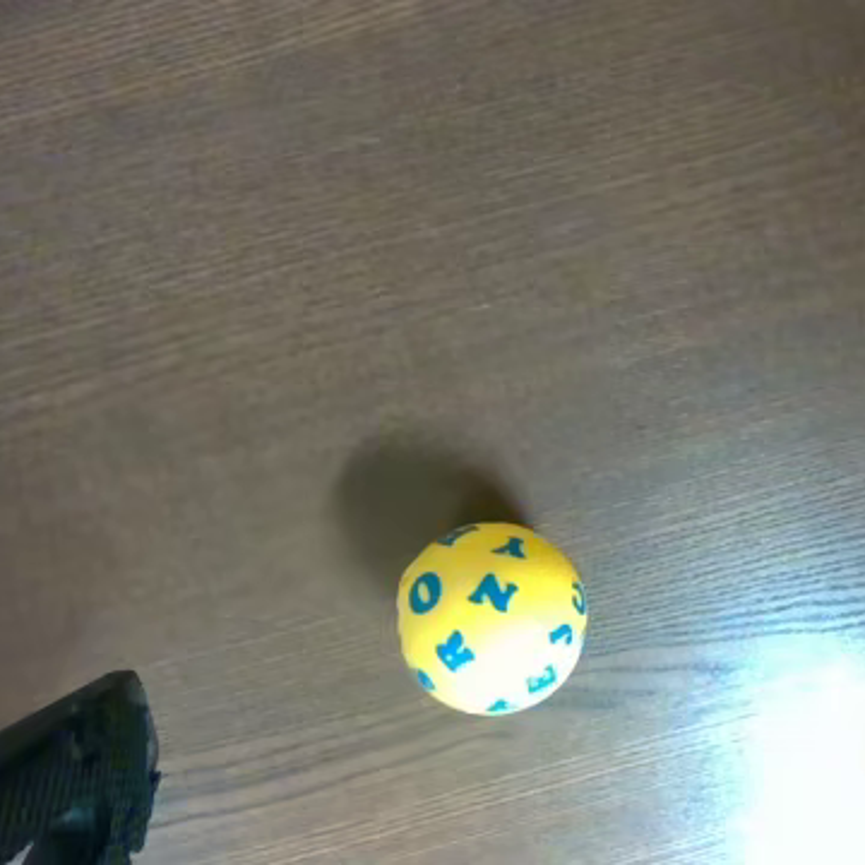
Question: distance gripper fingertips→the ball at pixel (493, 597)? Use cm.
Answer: 15.3

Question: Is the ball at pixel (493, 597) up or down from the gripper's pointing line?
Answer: down

